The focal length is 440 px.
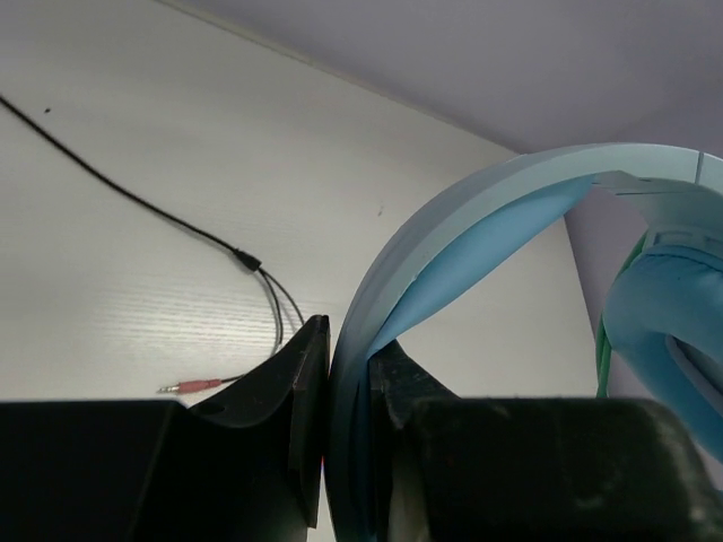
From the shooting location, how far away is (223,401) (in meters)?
0.079

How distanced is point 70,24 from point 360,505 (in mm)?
482

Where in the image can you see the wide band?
(452,220)

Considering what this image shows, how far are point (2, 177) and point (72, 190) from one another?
0.044 meters

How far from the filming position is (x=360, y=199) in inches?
21.32

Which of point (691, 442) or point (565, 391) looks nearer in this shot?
point (691, 442)

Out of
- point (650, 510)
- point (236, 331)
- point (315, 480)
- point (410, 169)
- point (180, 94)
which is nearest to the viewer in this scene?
point (650, 510)

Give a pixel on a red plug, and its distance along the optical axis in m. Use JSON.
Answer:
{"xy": [190, 386], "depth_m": 0.360}

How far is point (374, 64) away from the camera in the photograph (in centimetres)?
59.1

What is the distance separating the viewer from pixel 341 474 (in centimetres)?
11.4

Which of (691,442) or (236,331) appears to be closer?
(691,442)

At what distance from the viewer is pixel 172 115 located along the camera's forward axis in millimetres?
427

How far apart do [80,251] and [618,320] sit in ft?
1.215

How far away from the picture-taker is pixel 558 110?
2.345ft

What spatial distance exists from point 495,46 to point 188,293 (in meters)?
0.496

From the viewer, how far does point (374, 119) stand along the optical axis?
1.975 feet

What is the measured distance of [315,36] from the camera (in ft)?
1.772

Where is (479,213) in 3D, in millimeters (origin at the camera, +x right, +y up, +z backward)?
(28, 15, -108)

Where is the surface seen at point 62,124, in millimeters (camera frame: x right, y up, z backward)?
(-253, 128, -366)
